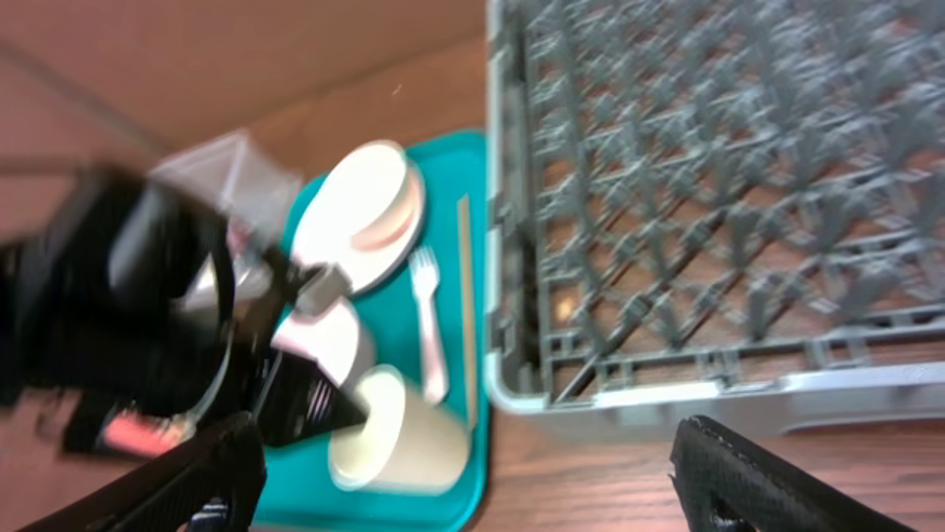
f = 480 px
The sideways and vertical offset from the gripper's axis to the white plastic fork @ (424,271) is 1.9 inches to the left and 5.6 inches down.
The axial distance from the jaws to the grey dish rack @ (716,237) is 11.0 inches.
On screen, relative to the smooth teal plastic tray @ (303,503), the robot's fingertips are higher.
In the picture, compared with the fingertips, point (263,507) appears lower.
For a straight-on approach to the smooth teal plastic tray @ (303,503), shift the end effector 6.2 inches to the left and 12.7 inches down.
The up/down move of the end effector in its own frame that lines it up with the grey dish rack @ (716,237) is 2.6 inches down.
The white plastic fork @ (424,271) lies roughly 15.9 inches from the fingertips.
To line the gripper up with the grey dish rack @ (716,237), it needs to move 7.6 inches to the right.
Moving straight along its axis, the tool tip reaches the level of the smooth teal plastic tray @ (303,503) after 9.6 inches.
